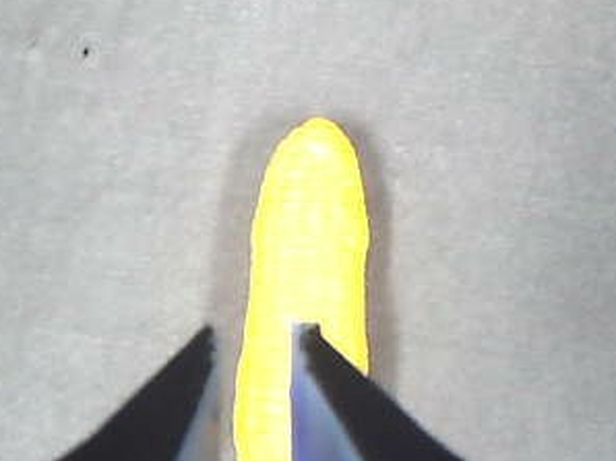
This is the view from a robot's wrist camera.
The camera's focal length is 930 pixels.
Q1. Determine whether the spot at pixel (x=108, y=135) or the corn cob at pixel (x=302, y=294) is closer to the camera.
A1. The corn cob at pixel (x=302, y=294).

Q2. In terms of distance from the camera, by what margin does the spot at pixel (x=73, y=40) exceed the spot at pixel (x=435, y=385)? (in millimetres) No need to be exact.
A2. 52 millimetres.

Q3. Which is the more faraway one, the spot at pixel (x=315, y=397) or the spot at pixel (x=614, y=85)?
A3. The spot at pixel (x=614, y=85).

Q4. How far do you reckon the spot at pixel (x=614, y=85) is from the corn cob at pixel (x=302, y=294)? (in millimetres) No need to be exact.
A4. 153 millimetres.

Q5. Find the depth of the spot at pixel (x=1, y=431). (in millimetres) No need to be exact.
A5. 342 millimetres.

